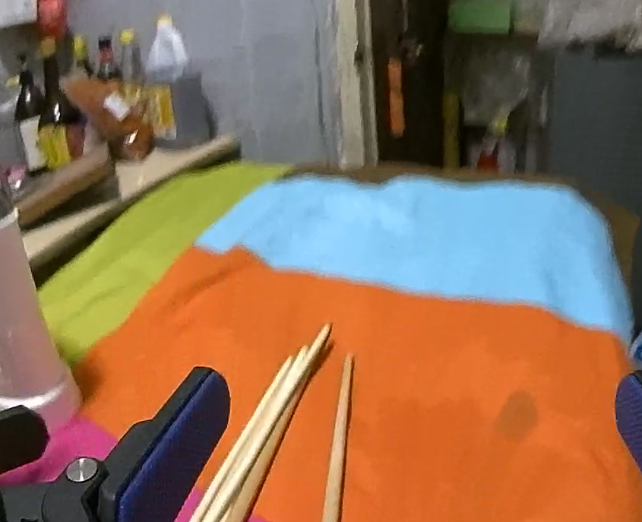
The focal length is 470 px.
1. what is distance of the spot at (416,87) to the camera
1398 mm.
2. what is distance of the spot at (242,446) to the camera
229 mm.
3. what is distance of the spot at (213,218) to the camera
469 mm.
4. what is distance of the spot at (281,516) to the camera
190 mm.
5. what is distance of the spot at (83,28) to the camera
905 mm.
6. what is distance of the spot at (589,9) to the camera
898 mm.
